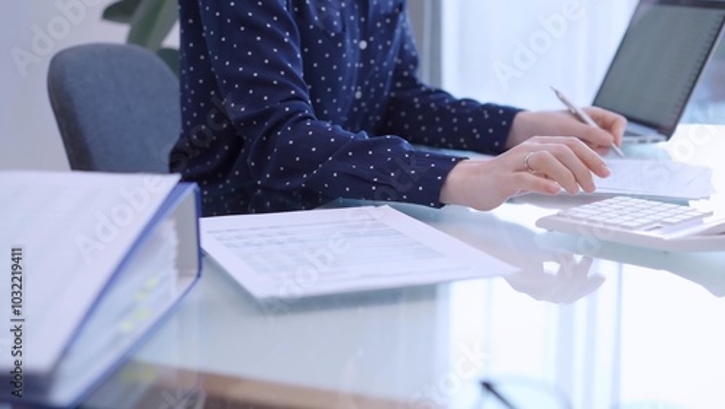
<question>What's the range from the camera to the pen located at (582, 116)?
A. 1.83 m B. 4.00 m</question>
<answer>A</answer>
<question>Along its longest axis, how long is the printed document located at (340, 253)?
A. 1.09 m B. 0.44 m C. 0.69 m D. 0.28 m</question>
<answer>D</answer>
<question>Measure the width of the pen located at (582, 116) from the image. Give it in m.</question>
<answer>0.01 m</answer>
